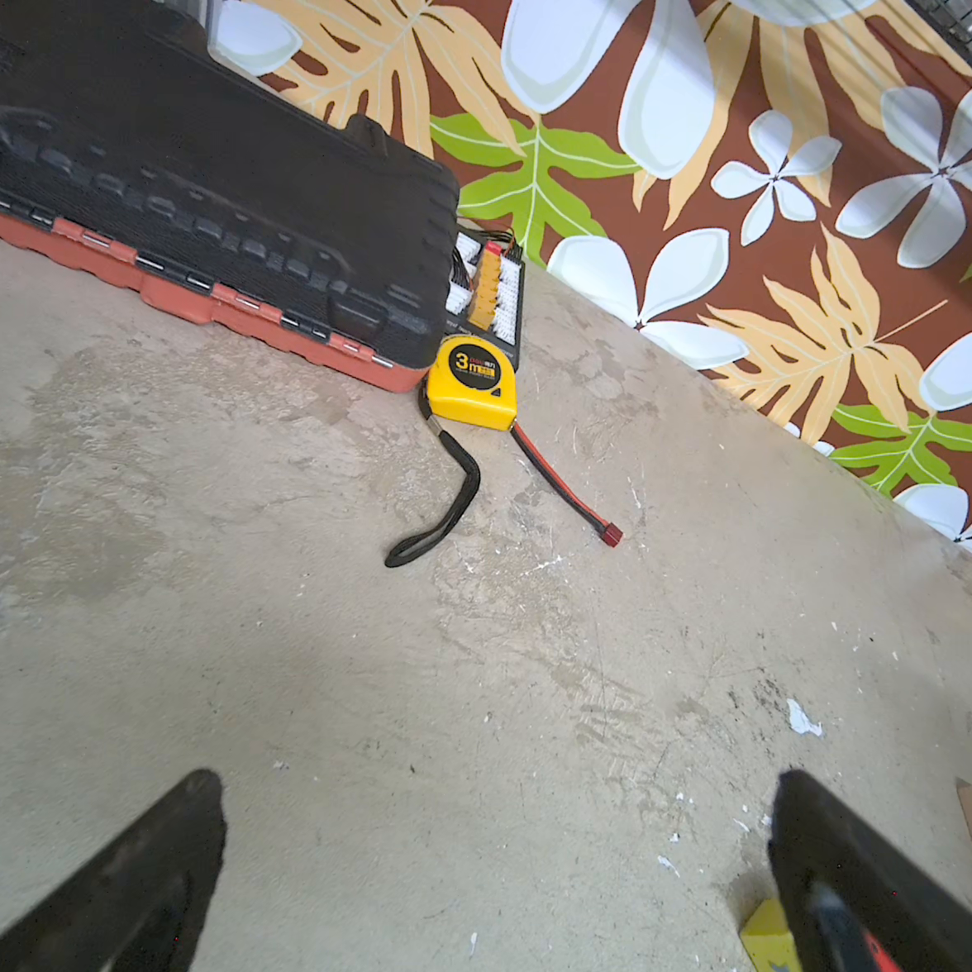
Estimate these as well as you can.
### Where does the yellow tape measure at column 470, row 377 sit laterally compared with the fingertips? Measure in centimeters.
left by 1.2

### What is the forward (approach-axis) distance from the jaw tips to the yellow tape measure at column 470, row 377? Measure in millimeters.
277

